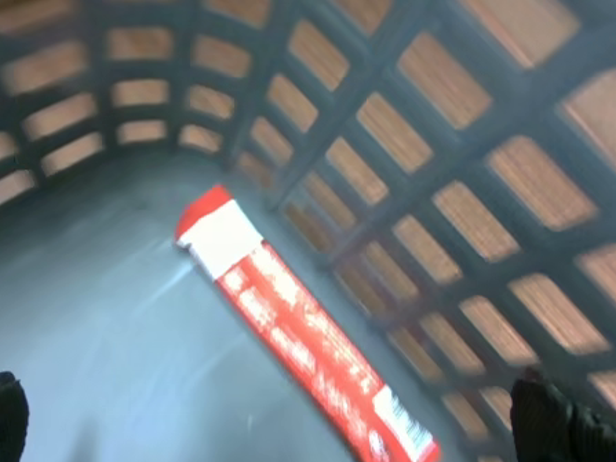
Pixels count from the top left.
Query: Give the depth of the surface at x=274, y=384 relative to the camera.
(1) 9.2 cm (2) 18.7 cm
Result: 2
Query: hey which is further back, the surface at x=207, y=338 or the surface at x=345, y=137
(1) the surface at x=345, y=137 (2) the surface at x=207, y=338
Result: 2
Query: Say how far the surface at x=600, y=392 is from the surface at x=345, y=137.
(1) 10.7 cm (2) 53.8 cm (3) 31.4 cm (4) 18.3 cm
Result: 1
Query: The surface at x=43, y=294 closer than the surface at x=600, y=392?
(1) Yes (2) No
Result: 2
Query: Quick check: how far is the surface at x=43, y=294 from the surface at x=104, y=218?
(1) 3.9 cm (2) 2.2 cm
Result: 1
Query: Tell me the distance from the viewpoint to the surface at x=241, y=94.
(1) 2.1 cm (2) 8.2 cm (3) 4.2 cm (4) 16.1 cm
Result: 4
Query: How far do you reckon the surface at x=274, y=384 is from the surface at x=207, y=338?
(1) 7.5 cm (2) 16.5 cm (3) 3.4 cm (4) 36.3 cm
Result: 3
